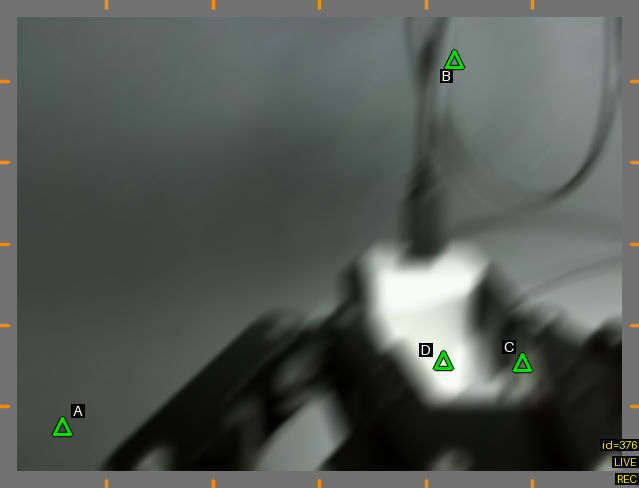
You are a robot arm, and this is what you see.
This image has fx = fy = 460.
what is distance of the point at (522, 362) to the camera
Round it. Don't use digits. twelve centimetres
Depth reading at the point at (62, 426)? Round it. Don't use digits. forty-six centimetres
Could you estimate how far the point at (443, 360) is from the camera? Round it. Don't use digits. sixteen centimetres
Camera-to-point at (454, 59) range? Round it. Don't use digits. thirty centimetres
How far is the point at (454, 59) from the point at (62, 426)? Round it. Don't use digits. forty-eight centimetres
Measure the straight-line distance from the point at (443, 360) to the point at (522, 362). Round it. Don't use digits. four centimetres
